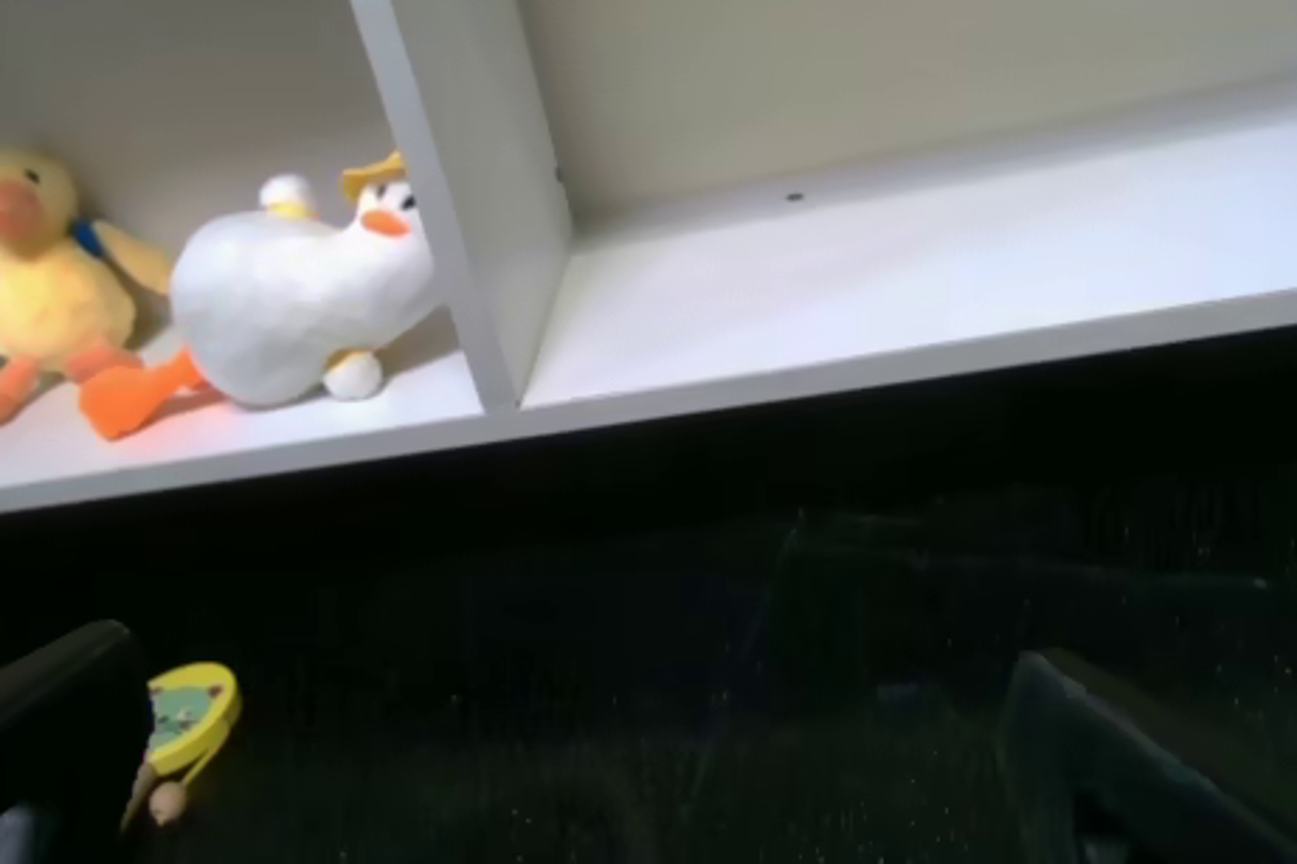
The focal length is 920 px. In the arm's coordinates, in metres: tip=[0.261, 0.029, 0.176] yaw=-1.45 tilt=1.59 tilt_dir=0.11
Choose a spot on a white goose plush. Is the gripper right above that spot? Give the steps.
White goose plush: at (299, 291)
Where the gripper would land: below the image
Offset right in the image: about -0.121 m
Offset up in the image: about 0.239 m
Image right, in the arm's axes = (cos(yaw), sin(yaw)) = (cos(-1.45), sin(-1.45)) = (0.121, -0.993)
Image up, in the arm's axes = (-sin(yaw), cos(yaw)) = (0.993, 0.121)
Move = offset right * image right + offset up * image up = -0.121 * (0.121, -0.993) + 0.239 * (0.993, 0.121) = (0.223, 0.149) m
New position = tip + move = (0.261, 0.029) + (0.223, 0.149) = (0.484, 0.178) m
Length of the move = sqrt(0.223^2 + 0.149^2) = 0.268 m
Lined up (within 0.02 m)? 0.268 >= 0.02, so no
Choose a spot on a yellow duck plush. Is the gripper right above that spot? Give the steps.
Yellow duck plush: at (43, 288)
Where the gripper would land: below the image
Offset right in the image: about -0.280 m
Offset up in the image: about 0.327 m
Image right, in the arm's axes = (cos(yaw), sin(yaw)) = (cos(-1.45), sin(-1.45)) = (0.121, -0.993)
Image up, in the arm's axes = (-sin(yaw), cos(yaw)) = (0.993, 0.121)
Move = offset right * image right + offset up * image up = -0.280 * (0.121, -0.993) + 0.327 * (0.993, 0.121) = (0.291, 0.318) m
New position = tip + move = (0.261, 0.029) + (0.291, 0.318) = (0.552, 0.347) m
Length of the move = sqrt(0.291^2 + 0.318^2) = 0.431 m
Lined up (within 0.02 m)? 0.431 >= 0.02, so no
